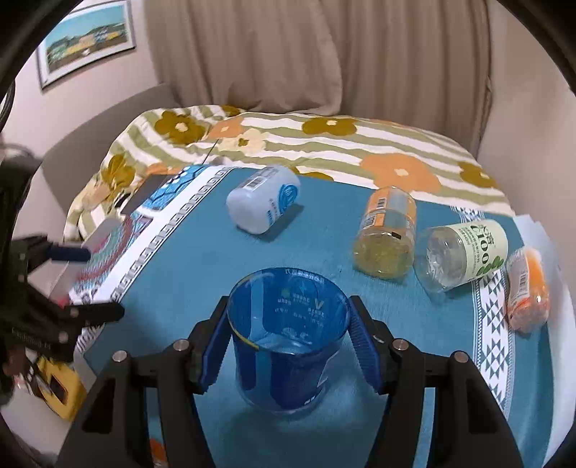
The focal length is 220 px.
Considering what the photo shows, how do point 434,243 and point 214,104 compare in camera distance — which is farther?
point 214,104

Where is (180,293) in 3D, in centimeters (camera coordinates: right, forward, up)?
(-11.9, 21.9, -5.3)

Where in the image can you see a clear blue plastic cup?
(288, 342)

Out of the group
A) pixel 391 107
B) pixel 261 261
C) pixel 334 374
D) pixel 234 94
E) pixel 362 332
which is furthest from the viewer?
pixel 234 94

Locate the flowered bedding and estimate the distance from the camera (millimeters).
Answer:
(324, 140), 835 millimeters

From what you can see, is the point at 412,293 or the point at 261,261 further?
the point at 261,261

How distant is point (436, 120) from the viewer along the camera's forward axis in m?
0.962

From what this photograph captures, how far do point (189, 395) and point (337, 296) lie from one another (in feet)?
0.282

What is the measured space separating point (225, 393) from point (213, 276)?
0.409 ft

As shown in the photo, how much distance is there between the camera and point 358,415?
127 millimetres

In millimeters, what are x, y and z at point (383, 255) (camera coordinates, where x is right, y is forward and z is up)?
(85, 186, -9)

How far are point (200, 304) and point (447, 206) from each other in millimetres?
378

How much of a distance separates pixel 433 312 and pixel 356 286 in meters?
0.085

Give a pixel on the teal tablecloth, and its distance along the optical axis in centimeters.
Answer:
[202,252], 25.5 centimeters

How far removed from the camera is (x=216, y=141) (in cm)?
97.2

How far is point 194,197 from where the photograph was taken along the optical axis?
1.111 ft

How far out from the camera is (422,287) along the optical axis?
0.195 metres

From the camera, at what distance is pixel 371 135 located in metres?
0.833

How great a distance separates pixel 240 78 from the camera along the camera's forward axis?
3.704 feet

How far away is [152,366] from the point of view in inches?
2.41
